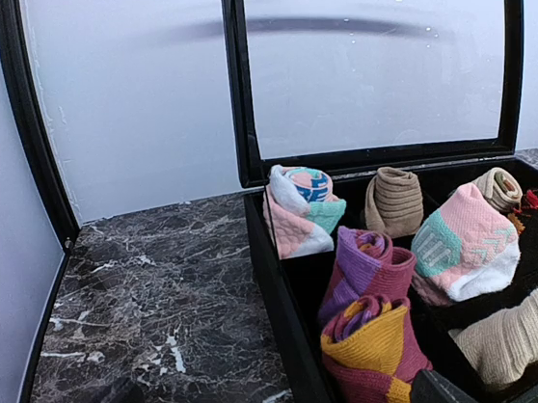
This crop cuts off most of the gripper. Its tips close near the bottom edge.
Prompt: How far do I shift left or right to line up with the cream-and-brown ribbed sock located at [522, 335]?
Response: Right by 128 mm

